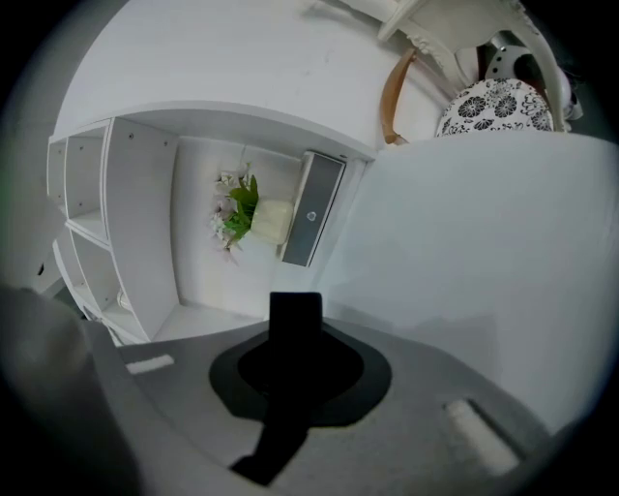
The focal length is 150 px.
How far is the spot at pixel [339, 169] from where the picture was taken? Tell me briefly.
26.1 centimetres, roughly.
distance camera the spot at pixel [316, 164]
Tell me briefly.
Approximately 25.4 centimetres.
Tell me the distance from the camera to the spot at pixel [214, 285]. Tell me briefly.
The depth is 53.3 centimetres.
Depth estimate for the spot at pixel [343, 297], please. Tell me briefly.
Approximately 19.5 centimetres.
